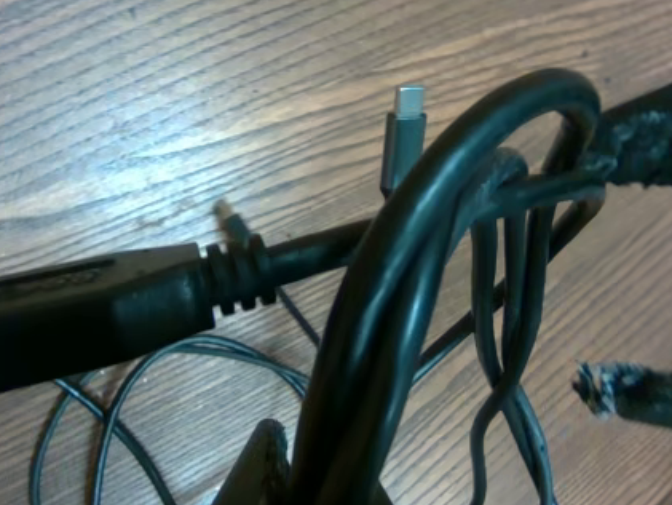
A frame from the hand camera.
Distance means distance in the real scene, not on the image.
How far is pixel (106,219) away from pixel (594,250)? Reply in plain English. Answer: The straight-line distance between pixel (106,219) and pixel (594,250) is 305 mm.
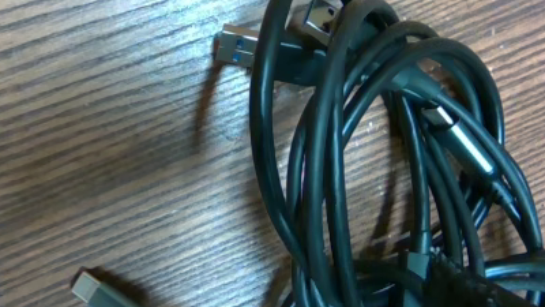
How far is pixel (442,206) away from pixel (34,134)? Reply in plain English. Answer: The straight-line distance between pixel (442,206) and pixel (34,134) is 132 mm.
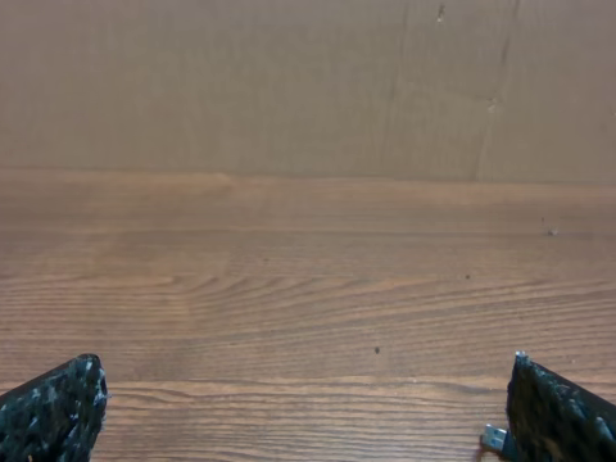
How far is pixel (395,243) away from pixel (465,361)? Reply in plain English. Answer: The straight-line distance between pixel (395,243) and pixel (465,361) is 174 mm.
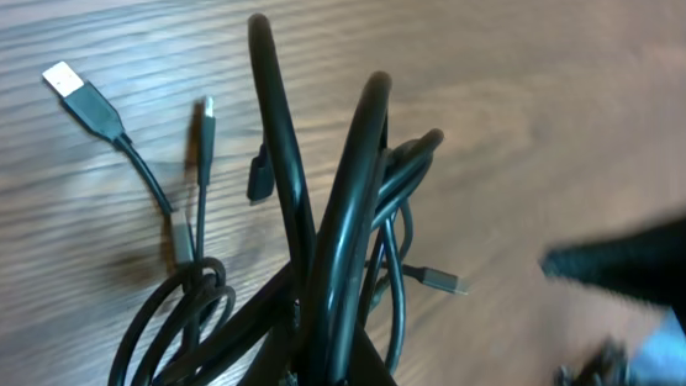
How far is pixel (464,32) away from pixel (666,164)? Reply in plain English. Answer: The straight-line distance between pixel (464,32) and pixel (666,164) is 501 mm.
